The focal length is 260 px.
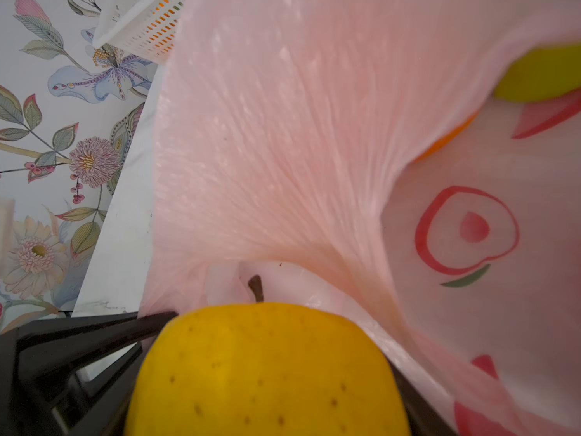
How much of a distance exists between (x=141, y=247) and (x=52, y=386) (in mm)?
267

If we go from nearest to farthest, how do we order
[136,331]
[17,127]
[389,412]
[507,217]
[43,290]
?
[389,412] < [136,331] < [507,217] < [17,127] < [43,290]

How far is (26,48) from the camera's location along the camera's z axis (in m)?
0.36

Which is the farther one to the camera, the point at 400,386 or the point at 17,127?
the point at 17,127

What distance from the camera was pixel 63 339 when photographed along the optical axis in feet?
0.40

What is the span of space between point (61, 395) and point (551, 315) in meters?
0.24

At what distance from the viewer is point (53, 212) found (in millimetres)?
434

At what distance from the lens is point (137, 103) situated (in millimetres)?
513

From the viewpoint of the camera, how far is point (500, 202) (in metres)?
0.16

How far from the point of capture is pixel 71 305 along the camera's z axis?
1.601ft

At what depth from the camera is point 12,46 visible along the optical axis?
1.148ft

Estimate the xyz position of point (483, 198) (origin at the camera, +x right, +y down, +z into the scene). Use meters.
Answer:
(0.109, -0.010, 0.165)

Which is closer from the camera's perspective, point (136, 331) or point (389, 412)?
point (389, 412)

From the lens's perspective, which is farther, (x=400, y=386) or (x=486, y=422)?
(x=486, y=422)

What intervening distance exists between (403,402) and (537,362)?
0.11 meters

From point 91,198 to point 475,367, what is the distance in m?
0.61

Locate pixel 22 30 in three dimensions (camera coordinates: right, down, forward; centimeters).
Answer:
(-42.3, -27.6, 35.5)

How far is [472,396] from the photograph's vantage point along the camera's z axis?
14.8cm

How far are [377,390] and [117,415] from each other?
69 mm

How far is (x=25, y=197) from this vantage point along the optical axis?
0.40 meters

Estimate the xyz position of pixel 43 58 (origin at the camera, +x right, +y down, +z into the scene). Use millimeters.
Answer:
(-411, -249, 381)

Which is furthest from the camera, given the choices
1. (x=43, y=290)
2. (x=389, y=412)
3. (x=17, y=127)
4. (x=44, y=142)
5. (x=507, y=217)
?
(x=43, y=290)

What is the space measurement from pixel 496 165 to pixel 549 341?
8.7cm
